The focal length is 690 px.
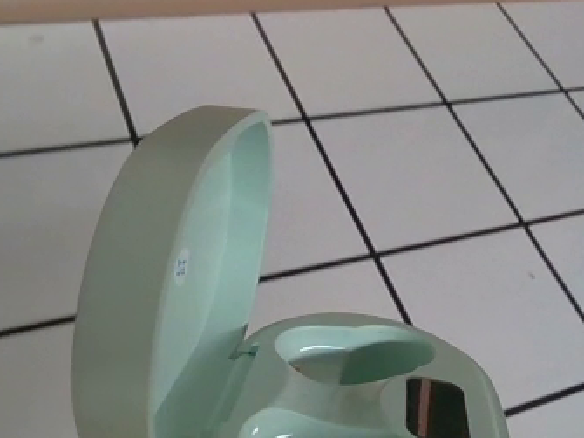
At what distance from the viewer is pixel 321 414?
0.287 ft

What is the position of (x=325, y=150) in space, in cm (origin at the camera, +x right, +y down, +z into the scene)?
(2.0, -3.8, 40.0)

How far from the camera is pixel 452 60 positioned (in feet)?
1.571

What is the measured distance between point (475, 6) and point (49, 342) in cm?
39.5

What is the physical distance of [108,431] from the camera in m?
0.081

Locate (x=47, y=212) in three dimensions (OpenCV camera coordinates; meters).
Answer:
(-0.116, -0.003, 0.338)

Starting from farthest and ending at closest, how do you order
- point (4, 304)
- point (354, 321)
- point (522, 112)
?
point (522, 112) > point (4, 304) > point (354, 321)

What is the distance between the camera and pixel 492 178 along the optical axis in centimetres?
41.3

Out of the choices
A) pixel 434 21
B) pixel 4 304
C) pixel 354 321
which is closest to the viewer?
pixel 354 321

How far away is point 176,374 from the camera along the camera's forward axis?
9.6cm

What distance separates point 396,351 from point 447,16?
0.447m

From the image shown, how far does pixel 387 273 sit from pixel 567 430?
11.7 centimetres

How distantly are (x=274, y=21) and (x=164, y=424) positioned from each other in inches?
15.93

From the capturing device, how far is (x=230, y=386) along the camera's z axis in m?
0.093

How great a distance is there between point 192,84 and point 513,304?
220 millimetres

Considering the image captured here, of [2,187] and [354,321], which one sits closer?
[354,321]

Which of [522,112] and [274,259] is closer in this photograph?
[274,259]

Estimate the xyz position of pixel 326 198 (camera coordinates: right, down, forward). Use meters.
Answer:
(0.019, -0.011, 0.378)

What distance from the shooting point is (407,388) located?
0.307 feet

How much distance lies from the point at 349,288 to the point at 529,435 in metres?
0.111

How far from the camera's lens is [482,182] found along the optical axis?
40.9 cm

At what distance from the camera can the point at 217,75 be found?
420mm

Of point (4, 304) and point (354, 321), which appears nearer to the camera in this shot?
point (354, 321)
